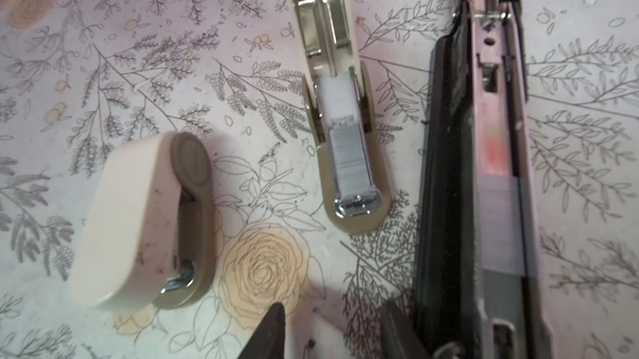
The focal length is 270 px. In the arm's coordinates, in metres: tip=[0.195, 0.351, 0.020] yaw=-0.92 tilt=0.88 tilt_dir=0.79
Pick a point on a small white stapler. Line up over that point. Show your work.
Small white stapler: pixel (144, 259)
Spot straight below the gripper: (334, 316)
Offset right in the image ≈ -0.053 m
Offset up in the image ≈ 0.018 m
Image right, in the arm's axes = (cos(yaw), sin(yaw)) = (cos(-0.92), sin(-0.92)) = (0.606, -0.796)
Image up, in the arm's axes = (-sin(yaw), cos(yaw)) = (0.796, 0.606)
Move = offset right * image right + offset up * image up = -0.053 * (0.606, -0.796) + 0.018 * (0.796, 0.606) = (-0.018, 0.053) m
New position = tip + move = (0.195, 0.351) + (-0.018, 0.053) = (0.177, 0.404) m
Distance to move = sqrt((-0.018)^2 + 0.053^2) = 0.056 m
Lined up before moving (within 0.02 m)? 0.056 >= 0.02, so no
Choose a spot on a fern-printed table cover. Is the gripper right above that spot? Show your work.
Fern-printed table cover: pixel (128, 36)
Spot straight below the gripper: (334, 316)
Offset right in the image ≈ -0.131 m
Offset up in the image ≈ 0.150 m
Image right, in the arm's axes = (cos(yaw), sin(yaw)) = (cos(-0.92), sin(-0.92)) = (0.606, -0.796)
Image up, in the arm's axes = (-sin(yaw), cos(yaw)) = (0.796, 0.606)
Move = offset right * image right + offset up * image up = -0.131 * (0.606, -0.796) + 0.150 * (0.796, 0.606) = (0.040, 0.195) m
New position = tip + move = (0.195, 0.351) + (0.040, 0.195) = (0.235, 0.546) m
Distance to move = sqrt(0.040^2 + 0.195^2) = 0.199 m
Lined up (within 0.02 m)? 0.199 >= 0.02, so no
